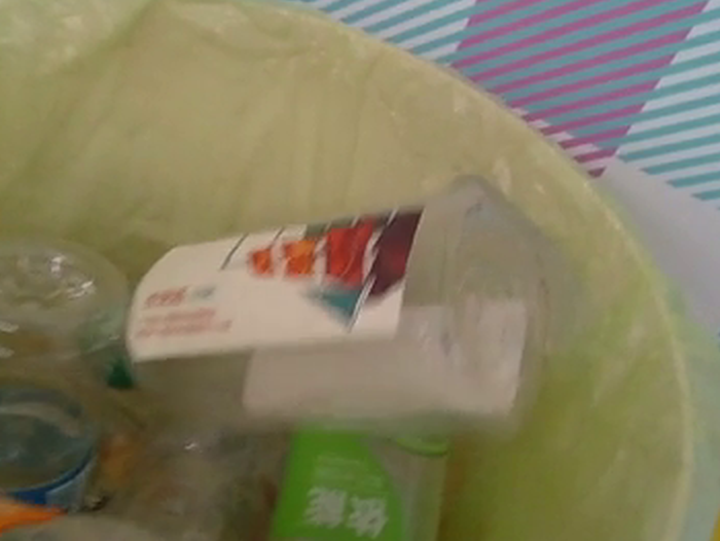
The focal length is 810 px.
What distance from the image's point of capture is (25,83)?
0.275 m

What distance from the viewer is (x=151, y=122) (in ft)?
1.054

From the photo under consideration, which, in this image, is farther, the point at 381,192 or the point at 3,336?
the point at 381,192

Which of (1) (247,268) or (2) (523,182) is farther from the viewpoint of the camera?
(2) (523,182)

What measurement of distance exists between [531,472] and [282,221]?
15.6 centimetres

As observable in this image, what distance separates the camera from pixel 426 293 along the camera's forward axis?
0.695 feet

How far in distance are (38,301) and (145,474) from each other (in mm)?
75

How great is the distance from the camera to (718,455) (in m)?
0.208

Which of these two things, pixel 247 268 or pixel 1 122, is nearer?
pixel 247 268

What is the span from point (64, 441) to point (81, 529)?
0.101m

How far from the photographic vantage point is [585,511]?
0.764 ft

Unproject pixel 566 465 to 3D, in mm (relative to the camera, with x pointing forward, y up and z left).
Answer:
(250, -58, -61)

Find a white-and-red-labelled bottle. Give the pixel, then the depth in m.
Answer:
[332, 305], 0.222 m

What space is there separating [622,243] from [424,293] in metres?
0.081

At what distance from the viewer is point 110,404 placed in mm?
309

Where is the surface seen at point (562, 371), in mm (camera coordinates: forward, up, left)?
(263, -32, -63)

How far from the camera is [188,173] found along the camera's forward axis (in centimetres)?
34.2

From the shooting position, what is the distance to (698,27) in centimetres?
33.8
